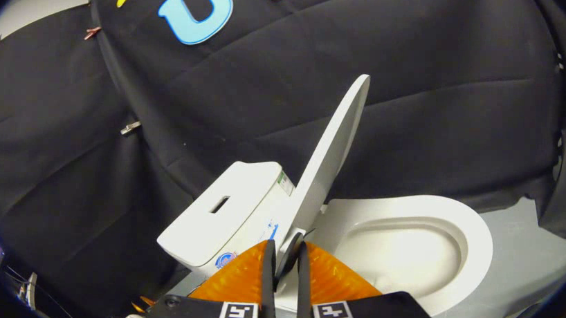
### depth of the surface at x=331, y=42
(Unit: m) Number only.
0.598

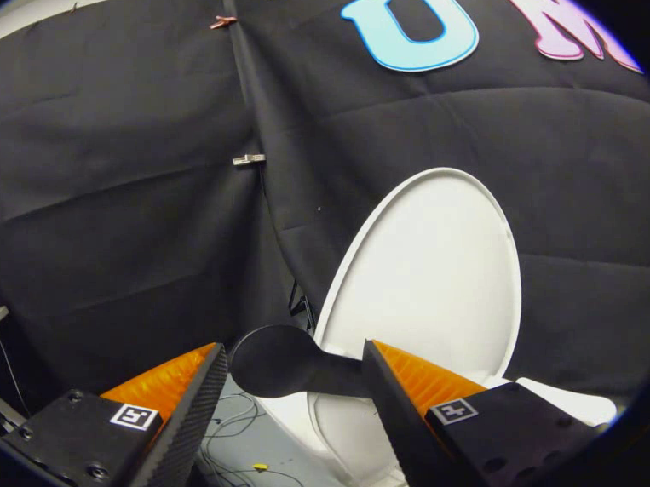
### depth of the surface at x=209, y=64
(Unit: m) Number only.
0.902

